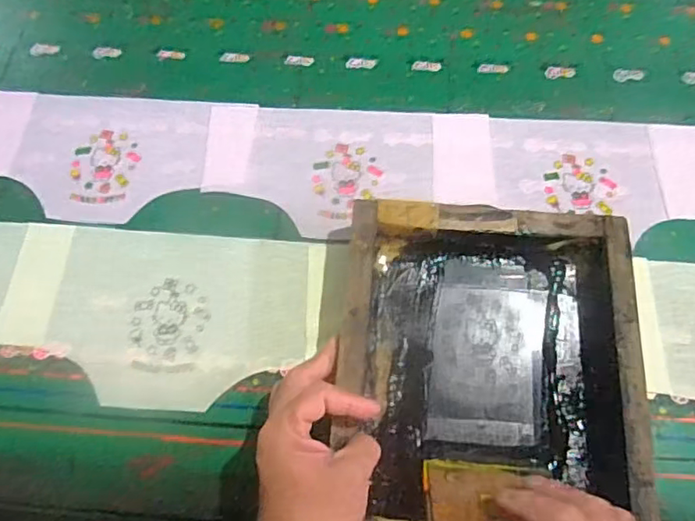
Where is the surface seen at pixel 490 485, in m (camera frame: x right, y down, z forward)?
(0.109, 0.171, 0.448)

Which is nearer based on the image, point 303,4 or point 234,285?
point 234,285

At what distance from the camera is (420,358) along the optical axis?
519 mm

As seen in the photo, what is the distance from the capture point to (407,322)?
0.53m

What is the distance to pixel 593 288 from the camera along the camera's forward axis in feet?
1.75

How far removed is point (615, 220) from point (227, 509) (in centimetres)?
42.6

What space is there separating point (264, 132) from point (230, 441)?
32.3 centimetres

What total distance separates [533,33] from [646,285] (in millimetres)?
329

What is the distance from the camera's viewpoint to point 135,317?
0.55 meters

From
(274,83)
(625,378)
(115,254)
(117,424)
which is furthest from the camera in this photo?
(274,83)

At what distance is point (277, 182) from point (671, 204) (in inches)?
16.08

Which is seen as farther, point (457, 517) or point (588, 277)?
point (588, 277)

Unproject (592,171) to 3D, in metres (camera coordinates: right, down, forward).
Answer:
(0.258, -0.094, 0.595)

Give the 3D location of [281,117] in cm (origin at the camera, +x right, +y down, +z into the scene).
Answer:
(-7.5, -16.2, 63.7)

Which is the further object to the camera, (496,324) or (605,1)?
(605,1)

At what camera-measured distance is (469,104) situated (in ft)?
2.10

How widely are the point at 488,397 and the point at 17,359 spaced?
1.426 feet

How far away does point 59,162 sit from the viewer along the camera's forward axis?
0.62 meters

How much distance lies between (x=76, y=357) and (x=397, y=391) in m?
0.30

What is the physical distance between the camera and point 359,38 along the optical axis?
0.67 m

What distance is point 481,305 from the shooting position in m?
0.54

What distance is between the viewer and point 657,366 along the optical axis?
1.729 feet

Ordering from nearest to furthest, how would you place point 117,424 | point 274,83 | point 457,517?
point 457,517 → point 117,424 → point 274,83
